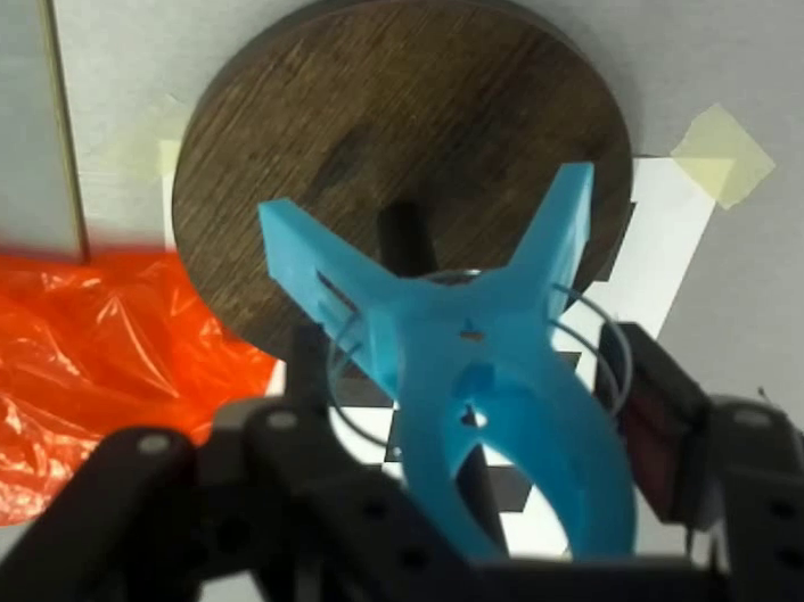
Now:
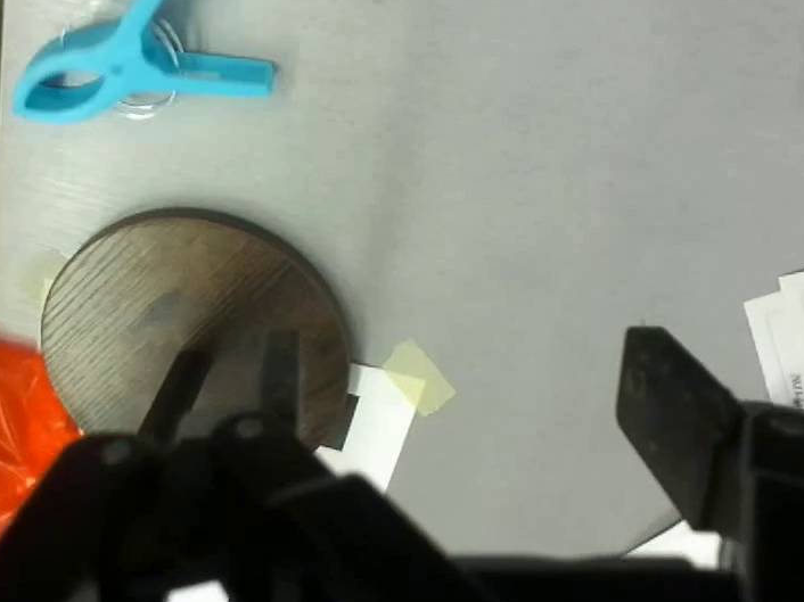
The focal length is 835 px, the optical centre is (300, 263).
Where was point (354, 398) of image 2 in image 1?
[632, 207]
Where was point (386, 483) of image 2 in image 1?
[661, 313]
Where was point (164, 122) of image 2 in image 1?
out of view
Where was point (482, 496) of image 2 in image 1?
[793, 296]
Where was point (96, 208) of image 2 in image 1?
[221, 16]
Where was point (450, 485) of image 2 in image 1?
[751, 292]
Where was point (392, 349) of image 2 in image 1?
[687, 126]
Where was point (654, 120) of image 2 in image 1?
out of view
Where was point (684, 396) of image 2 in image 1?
on the gripper
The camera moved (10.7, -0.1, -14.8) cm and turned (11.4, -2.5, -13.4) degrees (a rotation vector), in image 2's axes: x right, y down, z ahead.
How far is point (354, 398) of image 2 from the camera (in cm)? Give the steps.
In image 1: (632, 207)
Lens distortion: small
Without the rotation = (632, 207) rotated by (-11.4, 2.5, 13.4) degrees = (665, 459)
Shift in x = 665 − 354 = 311 px
Pixels from centre = 665 − 300 = 365 px
Depth = (focal length × move right − pixels from centre × move ahead) ÷ shift = (835 × 10.7 − 365 × (-14.8)) ÷ 311 = (8934.5 − (-5402)) ÷ 311 = 14336.5 ÷ 311 = 46.1 cm
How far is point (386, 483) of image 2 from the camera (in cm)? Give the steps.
In image 1: (661, 313)
Lens distortion: small
Without the rotation = (661, 313) rotated by (-11.4, 2.5, 13.4) degrees = (679, 579)
Shift in x = 679 − 386 = 293 px
Pixels from centre = 679 − 300 = 379 px
Depth = (focal length × move right − pixels from centre × move ahead) ÷ shift = (835 × 10.7 − 379 × (-14.8)) ÷ 293 = (8934.5 − (-5609.2)) ÷ 293 = 14543.7 ÷ 293 = 49.6 cm
